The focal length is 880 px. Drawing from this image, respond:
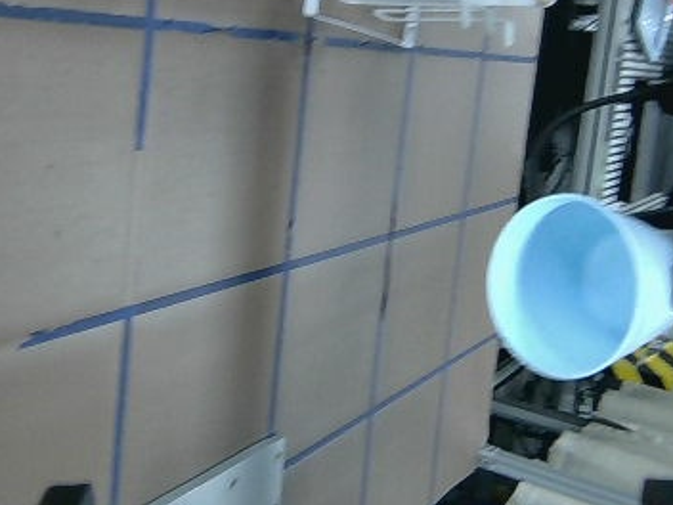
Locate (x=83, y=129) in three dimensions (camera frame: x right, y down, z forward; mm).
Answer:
(-192, -93, 659)

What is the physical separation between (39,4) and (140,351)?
0.313 m

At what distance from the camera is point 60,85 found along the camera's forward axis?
2.069 feet

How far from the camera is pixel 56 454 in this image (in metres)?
0.712

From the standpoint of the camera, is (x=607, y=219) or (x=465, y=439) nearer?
(x=607, y=219)

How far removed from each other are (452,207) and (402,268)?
159 mm

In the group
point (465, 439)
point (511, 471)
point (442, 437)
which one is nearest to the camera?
point (442, 437)

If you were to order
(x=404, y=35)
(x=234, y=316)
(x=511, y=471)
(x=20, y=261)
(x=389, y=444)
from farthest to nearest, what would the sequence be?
(x=511, y=471) > (x=389, y=444) > (x=404, y=35) > (x=234, y=316) > (x=20, y=261)

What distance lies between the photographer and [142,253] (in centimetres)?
74.8

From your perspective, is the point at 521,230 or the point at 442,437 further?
the point at 442,437

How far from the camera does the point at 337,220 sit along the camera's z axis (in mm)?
1024

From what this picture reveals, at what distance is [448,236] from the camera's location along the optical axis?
4.282ft

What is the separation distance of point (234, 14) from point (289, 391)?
43.3 cm

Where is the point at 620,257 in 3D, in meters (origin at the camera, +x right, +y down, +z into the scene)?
(0.153, 0.002, 0.484)

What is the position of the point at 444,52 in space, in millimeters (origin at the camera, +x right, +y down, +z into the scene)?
(146, -269, 1178)

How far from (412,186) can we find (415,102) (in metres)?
0.113

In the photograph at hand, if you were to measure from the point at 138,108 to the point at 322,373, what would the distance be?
1.531ft

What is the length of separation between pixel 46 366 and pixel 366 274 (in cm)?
50.1

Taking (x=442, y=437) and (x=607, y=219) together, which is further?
(x=442, y=437)

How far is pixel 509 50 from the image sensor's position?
4.504 ft

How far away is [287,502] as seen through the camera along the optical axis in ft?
3.448

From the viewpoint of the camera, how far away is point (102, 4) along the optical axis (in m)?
0.648

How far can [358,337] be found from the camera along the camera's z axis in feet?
3.691
